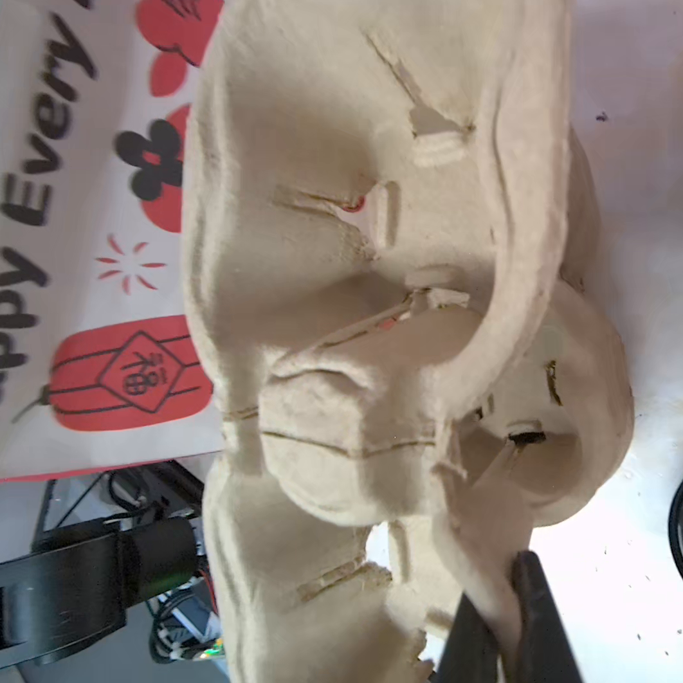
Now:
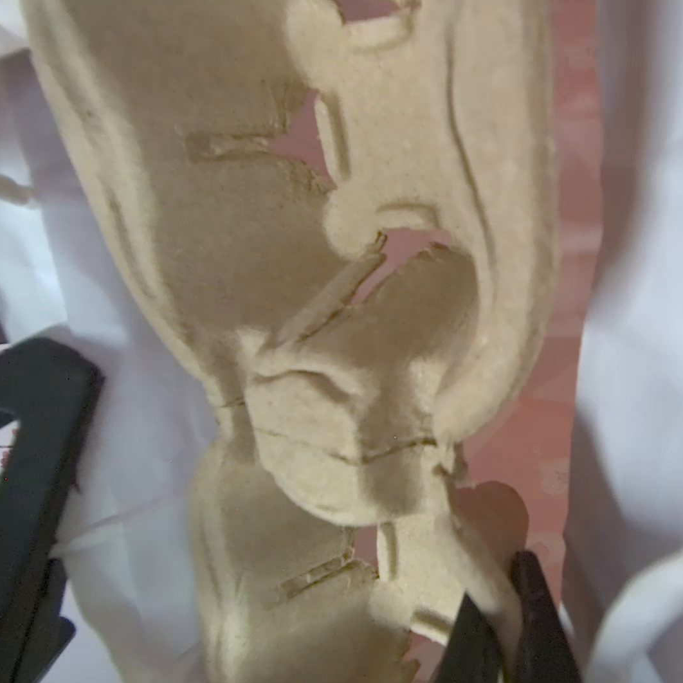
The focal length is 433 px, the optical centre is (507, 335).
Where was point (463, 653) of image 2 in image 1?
on the gripper
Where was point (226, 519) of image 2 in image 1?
moved
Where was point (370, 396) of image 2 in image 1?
moved
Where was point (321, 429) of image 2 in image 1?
moved
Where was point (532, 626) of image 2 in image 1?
on the gripper
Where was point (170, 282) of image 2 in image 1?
moved
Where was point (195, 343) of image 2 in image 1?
moved
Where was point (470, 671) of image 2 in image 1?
on the gripper
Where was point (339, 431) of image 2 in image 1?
moved
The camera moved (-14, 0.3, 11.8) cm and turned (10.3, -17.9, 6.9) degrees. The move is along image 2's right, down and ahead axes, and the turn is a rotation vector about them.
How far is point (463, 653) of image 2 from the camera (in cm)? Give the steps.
Match in image 1: it moves with the camera, so can't triangulate
Estimated depth ≈ 6.8 cm
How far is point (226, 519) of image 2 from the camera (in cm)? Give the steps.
Match in image 1: it moved, so can't triangulate
Estimated depth ≈ 9.7 cm
